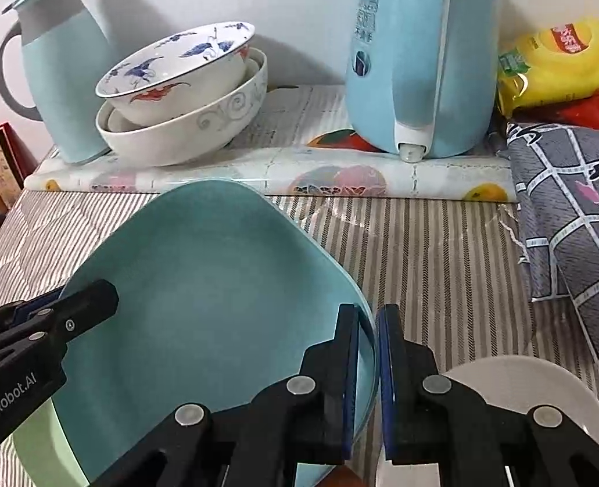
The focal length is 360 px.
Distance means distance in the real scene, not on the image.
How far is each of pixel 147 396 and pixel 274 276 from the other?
0.307 feet

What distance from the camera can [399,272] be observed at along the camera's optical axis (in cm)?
25.2

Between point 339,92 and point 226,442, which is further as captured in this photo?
point 339,92

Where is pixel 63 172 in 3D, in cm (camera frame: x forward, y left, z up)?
(39.0, 31.6, 8.4)

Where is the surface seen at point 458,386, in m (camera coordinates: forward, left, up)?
(0.072, -0.035, -0.034)

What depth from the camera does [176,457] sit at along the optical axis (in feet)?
0.191

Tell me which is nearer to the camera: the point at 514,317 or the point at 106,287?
the point at 106,287

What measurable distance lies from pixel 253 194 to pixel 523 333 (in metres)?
0.196

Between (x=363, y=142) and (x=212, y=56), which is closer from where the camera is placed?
(x=363, y=142)

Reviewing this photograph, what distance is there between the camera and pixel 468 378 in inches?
5.88

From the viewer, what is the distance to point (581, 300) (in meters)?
0.165

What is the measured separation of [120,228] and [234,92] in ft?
0.586

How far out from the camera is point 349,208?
29.4 cm

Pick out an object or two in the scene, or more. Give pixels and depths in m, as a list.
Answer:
- glossy teal squarish plate (210, 311): 0.168 m

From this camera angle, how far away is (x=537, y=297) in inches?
8.13

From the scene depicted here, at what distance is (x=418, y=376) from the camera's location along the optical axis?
8.0cm

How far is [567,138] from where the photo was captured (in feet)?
0.675
